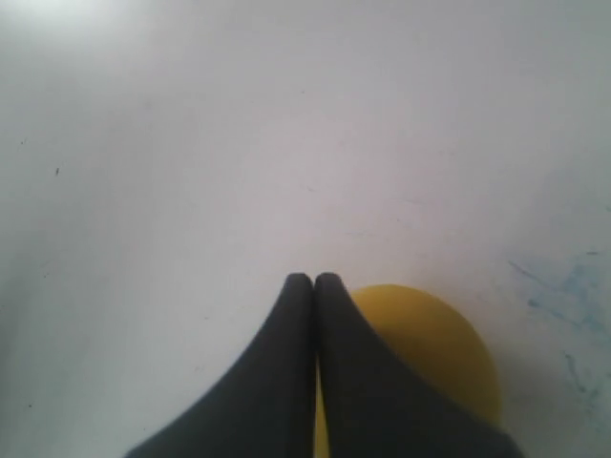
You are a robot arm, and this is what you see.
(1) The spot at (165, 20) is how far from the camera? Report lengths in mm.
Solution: About 243 mm.
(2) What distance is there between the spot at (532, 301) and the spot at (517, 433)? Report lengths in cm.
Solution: About 4.1 cm.
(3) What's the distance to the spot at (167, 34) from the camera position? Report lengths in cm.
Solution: About 24.1 cm.
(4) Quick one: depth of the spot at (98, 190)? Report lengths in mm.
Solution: About 247 mm.
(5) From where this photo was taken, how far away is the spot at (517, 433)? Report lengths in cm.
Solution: About 14.8 cm.
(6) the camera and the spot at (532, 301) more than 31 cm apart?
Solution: No.
